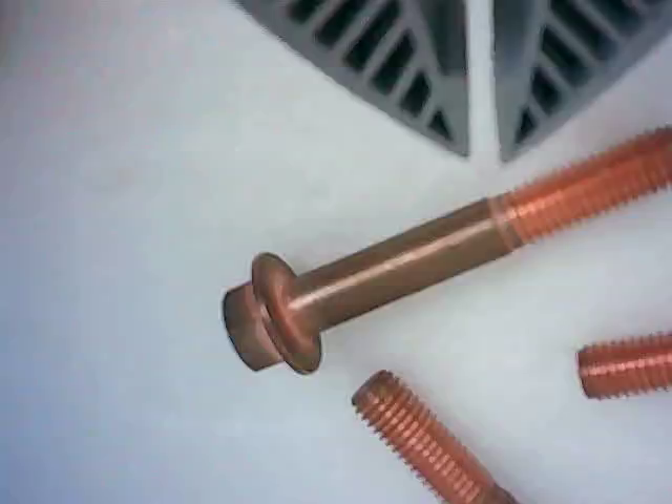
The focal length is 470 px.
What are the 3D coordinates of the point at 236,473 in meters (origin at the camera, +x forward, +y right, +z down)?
(0.155, -0.032, 0.072)

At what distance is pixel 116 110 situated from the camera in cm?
20.1

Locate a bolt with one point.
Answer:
(369, 278)

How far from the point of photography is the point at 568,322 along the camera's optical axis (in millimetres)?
183

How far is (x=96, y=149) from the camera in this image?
19.4 cm

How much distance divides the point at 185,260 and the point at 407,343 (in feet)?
0.293

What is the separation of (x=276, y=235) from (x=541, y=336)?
10.8cm

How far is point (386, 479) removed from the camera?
0.158 m

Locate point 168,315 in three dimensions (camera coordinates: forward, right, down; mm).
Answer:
(172, -60, 23)

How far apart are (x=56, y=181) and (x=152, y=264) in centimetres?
5.3

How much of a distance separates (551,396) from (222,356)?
0.119 m

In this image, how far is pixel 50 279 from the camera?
17.3 centimetres

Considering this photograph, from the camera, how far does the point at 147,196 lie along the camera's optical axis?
18.8 cm

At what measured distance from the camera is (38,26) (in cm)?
20.6

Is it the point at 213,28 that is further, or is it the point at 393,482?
the point at 213,28

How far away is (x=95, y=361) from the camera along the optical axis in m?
0.164
